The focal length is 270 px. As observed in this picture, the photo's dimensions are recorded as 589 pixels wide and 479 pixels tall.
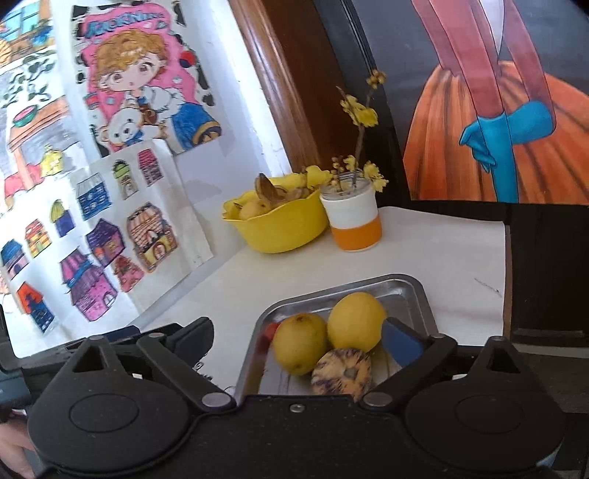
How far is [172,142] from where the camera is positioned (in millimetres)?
427

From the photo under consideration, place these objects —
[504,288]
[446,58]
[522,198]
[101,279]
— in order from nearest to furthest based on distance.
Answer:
[504,288], [101,279], [446,58], [522,198]

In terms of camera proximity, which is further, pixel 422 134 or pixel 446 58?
pixel 422 134

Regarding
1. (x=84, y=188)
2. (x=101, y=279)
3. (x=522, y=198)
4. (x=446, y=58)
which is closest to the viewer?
(x=84, y=188)

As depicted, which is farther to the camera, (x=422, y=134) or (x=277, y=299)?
(x=422, y=134)

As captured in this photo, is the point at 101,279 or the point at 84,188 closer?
the point at 84,188

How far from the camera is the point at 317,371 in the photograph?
20.7cm

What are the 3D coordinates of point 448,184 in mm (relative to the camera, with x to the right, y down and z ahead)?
(378, -175, 599)

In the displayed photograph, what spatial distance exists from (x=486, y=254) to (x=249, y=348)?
32.4cm

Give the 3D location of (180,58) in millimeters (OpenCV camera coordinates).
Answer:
(-230, -382, 400)

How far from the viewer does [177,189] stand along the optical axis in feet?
1.470

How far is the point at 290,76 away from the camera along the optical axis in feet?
1.475

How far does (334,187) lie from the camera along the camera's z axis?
383 millimetres

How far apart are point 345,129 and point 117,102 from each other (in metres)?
0.498

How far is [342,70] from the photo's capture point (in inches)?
22.49

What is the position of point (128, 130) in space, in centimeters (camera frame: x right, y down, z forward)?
(-28.3, -20.6, 36.1)

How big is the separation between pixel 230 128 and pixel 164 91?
6.52 inches

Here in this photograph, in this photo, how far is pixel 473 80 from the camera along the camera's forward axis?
41.4 cm

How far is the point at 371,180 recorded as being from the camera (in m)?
0.301

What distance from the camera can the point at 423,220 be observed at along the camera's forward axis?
425 mm

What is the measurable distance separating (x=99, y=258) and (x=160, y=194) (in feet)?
0.496

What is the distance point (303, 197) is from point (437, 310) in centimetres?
27.8

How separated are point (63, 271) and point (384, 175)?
740 millimetres
